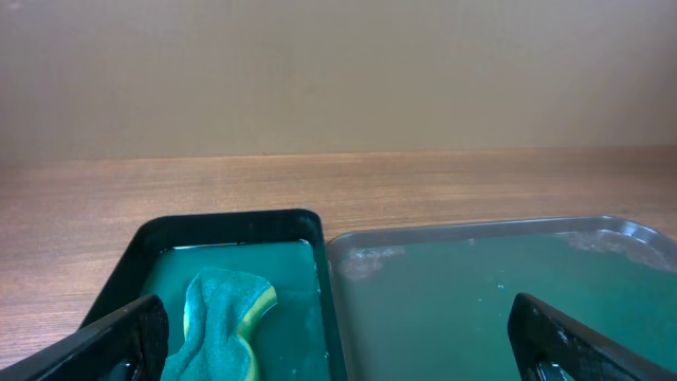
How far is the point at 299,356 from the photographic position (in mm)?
270

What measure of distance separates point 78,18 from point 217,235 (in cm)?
37.2

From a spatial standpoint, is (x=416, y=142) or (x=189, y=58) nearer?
(x=189, y=58)

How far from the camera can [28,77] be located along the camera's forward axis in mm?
492

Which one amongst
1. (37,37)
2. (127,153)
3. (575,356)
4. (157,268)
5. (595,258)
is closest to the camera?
(575,356)

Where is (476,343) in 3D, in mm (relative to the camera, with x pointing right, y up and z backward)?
(115, -127, -285)

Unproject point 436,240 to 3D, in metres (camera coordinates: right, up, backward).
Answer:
(0.113, -0.058, -0.401)

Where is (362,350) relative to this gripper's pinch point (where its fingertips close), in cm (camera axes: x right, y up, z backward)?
(2.0, -9.5, -18.1)

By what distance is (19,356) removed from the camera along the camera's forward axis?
0.263 meters

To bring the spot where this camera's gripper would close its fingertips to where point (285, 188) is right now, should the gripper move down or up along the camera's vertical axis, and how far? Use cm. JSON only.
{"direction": "up", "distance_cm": 3.7}

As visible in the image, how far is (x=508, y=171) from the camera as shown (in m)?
0.576

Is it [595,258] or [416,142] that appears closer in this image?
[595,258]

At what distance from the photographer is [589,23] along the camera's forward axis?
56.1cm

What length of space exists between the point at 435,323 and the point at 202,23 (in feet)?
1.604

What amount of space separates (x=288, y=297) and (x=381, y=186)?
250mm

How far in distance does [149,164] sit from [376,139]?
1.258ft

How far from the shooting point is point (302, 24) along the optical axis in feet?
1.657

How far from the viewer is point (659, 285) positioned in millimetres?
349

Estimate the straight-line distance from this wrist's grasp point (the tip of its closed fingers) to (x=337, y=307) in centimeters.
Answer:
23.1

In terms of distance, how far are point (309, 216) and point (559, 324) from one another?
1.025 feet

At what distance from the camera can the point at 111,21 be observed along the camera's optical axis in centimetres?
47.1

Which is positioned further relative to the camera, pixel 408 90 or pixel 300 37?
pixel 408 90

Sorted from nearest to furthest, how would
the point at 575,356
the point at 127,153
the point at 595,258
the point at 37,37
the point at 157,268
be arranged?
the point at 575,356 → the point at 157,268 → the point at 595,258 → the point at 37,37 → the point at 127,153

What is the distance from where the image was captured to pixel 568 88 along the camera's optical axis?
2.025ft

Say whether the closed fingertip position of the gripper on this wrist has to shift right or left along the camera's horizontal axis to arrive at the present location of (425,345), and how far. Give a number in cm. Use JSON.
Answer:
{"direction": "right", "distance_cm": 7.2}

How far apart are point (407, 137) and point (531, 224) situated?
0.887ft

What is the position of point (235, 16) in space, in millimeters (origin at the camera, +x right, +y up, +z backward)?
(-148, 250, -488)
